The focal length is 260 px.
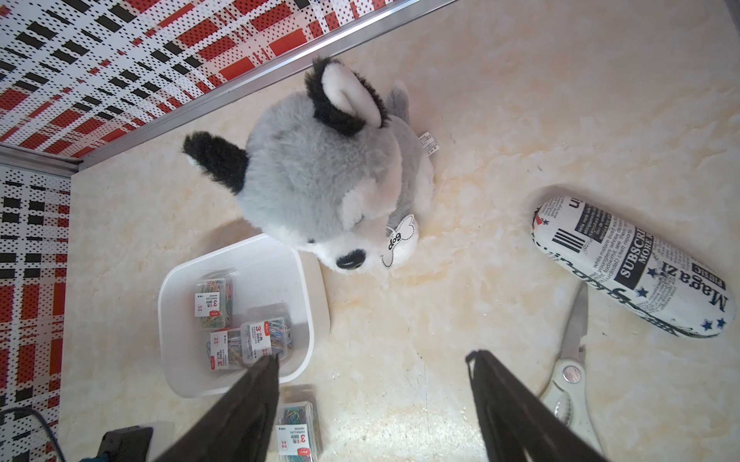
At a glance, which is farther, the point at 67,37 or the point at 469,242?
the point at 67,37

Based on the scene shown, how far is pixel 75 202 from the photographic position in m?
0.587

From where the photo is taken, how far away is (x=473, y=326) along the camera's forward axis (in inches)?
11.63

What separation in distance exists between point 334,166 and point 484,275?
23.2 cm

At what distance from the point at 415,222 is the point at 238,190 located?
0.168 metres

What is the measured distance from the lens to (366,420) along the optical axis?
1.060 feet

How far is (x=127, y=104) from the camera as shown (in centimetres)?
52.0

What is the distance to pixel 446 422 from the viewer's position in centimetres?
29.4

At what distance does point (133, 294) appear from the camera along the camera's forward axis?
0.492 metres

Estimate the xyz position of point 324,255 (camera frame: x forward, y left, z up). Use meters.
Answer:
(0.183, 0.034, -0.019)

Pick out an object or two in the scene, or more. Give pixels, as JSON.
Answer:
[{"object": "box", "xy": [228, 377]}]

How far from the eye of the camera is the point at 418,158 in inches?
10.65

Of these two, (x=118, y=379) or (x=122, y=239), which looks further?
(x=122, y=239)

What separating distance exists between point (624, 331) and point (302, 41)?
0.579 m

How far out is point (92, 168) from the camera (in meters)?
0.581

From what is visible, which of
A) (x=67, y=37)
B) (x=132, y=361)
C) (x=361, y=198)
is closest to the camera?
(x=361, y=198)

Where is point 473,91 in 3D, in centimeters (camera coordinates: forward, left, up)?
(32.5, -12.6, 15.9)

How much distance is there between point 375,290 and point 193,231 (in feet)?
1.149
